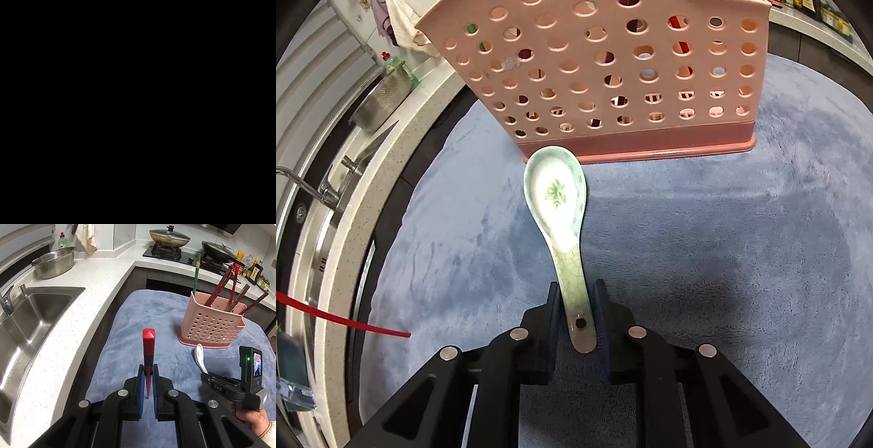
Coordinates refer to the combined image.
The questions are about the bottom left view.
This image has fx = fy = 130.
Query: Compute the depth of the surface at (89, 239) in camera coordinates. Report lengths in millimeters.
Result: 532
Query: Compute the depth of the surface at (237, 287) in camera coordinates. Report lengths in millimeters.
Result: 628
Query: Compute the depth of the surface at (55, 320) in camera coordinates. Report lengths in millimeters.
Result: 324
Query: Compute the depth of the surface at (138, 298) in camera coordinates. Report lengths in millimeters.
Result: 509
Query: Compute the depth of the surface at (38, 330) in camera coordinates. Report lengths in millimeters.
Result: 534
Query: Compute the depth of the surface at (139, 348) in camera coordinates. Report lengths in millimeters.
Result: 345
